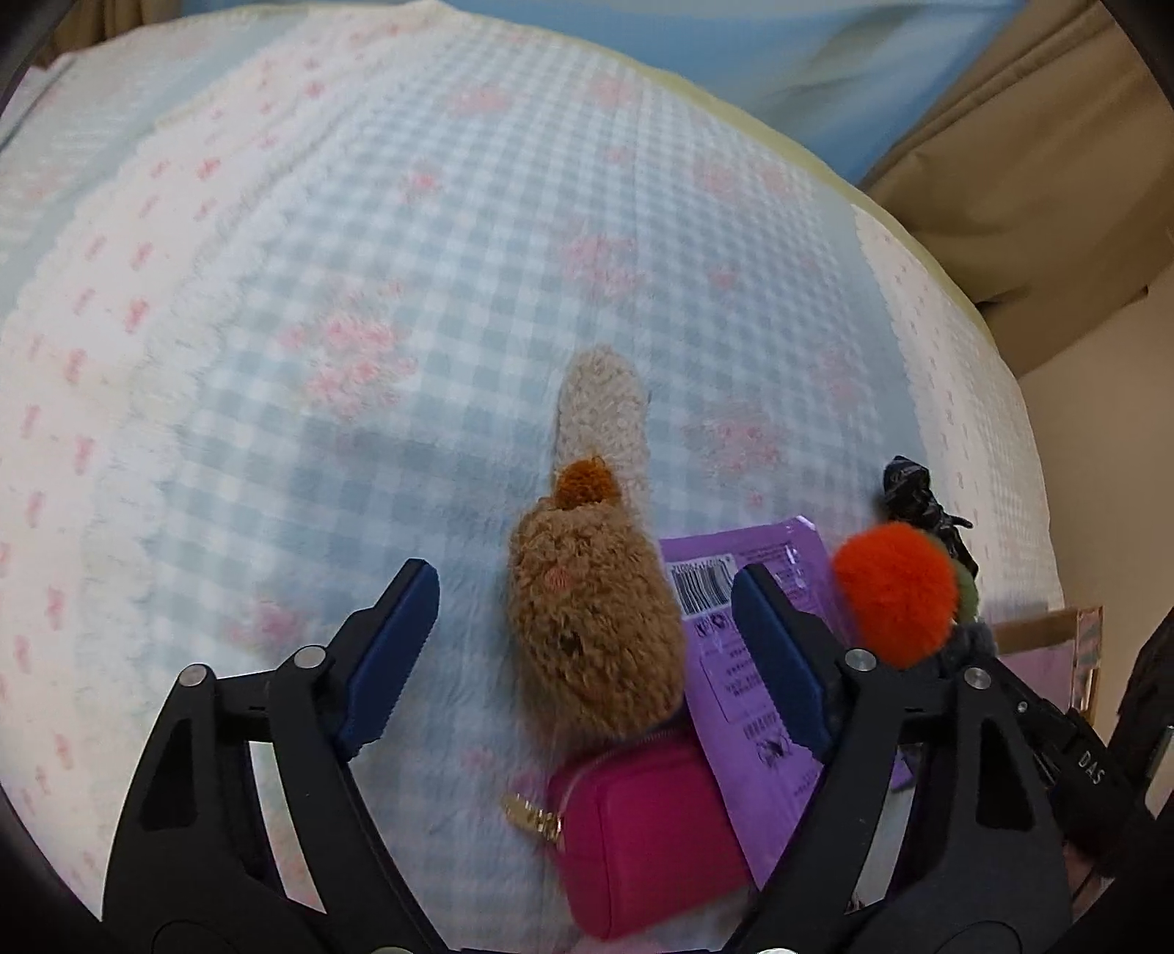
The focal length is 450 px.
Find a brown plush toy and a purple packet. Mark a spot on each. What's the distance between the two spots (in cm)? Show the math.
Brown plush toy: at (593, 610), depth ≈ 10.4 cm
Purple packet: at (768, 776), depth ≈ 10.9 cm
Offset across the image ≈ 8.7 cm
Depth offset = 10.9 − 10.4 = 0.5 cm
Straight-line distance = √(offset across the image² + depth offset²) = √(8.7² + 0.5²) = 8.7 cm
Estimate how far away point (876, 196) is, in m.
0.502
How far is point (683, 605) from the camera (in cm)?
14.4
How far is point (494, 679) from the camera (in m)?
0.125
